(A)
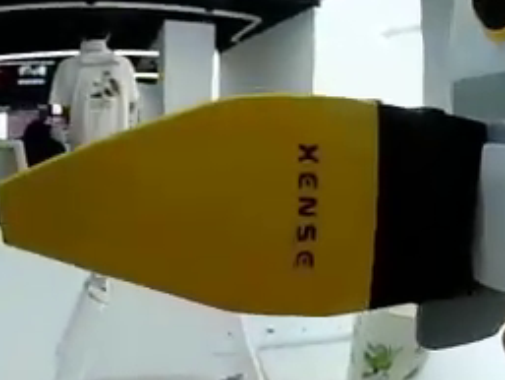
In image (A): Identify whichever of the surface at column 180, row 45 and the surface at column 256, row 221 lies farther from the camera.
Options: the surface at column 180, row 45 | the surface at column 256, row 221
the surface at column 180, row 45
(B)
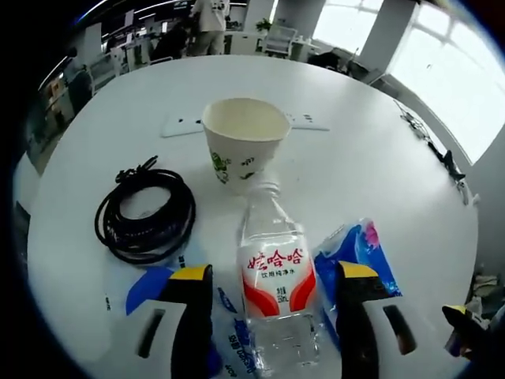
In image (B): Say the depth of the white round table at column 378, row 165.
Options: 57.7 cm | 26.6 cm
26.6 cm
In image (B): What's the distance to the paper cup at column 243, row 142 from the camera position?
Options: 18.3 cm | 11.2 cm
11.2 cm
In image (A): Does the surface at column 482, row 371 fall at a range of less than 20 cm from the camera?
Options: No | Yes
No
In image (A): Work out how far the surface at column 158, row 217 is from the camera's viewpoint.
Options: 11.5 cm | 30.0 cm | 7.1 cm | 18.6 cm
7.1 cm
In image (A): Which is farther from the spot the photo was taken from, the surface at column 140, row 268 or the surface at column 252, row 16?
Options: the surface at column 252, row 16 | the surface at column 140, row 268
the surface at column 252, row 16
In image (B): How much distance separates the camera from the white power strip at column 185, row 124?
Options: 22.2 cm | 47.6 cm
22.2 cm
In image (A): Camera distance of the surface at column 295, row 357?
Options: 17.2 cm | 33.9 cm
33.9 cm
